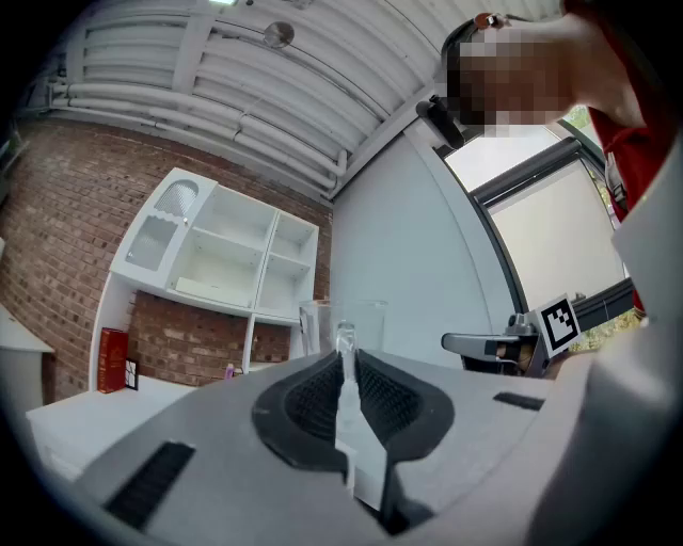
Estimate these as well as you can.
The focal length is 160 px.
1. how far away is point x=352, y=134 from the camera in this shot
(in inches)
around 54.5 inches
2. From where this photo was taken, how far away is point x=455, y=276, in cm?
around 63.1 centimeters
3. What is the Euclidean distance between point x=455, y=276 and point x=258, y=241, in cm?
around 118.0 centimeters
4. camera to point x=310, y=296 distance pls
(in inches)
around 36.0 inches
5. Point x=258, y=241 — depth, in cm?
around 103.8 centimeters
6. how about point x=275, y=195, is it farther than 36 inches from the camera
yep
